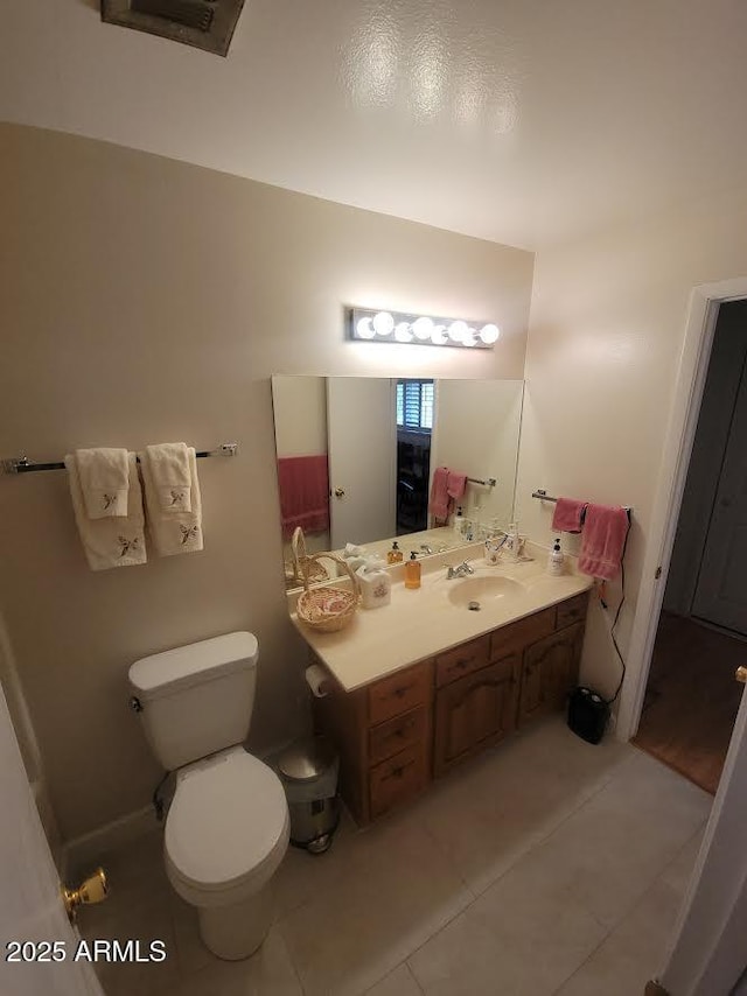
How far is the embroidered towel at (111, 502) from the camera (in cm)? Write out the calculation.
Edges: (98, 448), (117, 568)
Actual size ≈ 38.2 cm
Apparent size = sqrt((117 - 98)^2 + (568 - 448)^2) = 121 px
Focal length ≈ 410 px
Distance = focal length * actual size / apparent size = 410 * 38.2 / 121 = 129.4 cm
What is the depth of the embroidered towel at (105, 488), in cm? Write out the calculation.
Edges: (102, 448), (102, 519)
Actual size ≈ 21.4 cm
Apparent size = 519 - 448 = 71 px
Distance = focal length * actual size / apparent size = 410 * 21.4 / 71 = 123.6 cm
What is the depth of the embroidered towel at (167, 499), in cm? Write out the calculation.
Edges: (165, 443), (180, 555)
Actual size ≈ 37.4 cm
Apparent size = sqrt((180 - 165)^2 + (555 - 443)^2) = 113 px
Distance = focal length * actual size / apparent size = 410 * 37.4 / 113 = 135.7 cm
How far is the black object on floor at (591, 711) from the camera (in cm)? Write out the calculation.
Edges: (588, 687), (588, 743)
Actual size ≈ 27.8 cm
Apparent size = 743 - 687 = 56 px
Distance = focal length * actual size / apparent size = 410 * 27.8 / 56 = 203.5 cm
